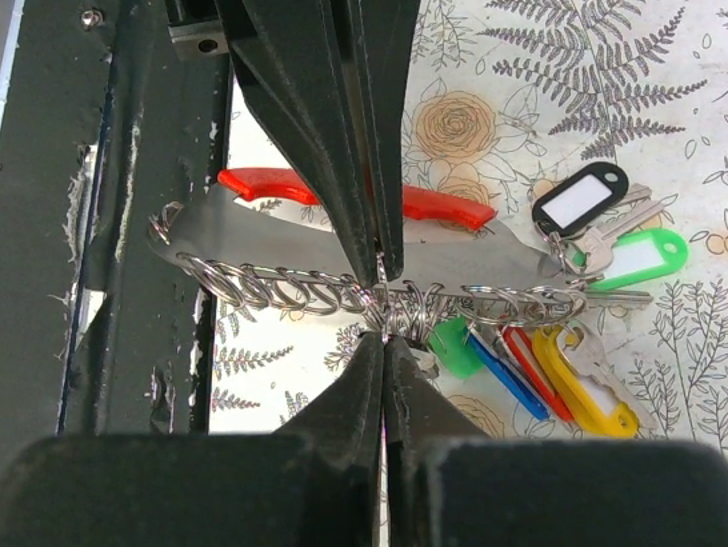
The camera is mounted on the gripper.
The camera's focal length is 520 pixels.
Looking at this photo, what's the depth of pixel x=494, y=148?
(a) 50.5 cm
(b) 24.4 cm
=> b
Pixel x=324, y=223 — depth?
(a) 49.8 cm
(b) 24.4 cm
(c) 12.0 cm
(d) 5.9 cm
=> b
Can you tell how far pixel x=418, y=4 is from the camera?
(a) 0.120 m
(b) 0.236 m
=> a
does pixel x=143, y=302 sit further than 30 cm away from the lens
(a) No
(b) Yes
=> a
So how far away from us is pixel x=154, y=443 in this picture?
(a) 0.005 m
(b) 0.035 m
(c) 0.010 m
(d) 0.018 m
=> b
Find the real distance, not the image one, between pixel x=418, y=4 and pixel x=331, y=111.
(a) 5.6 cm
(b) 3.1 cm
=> b
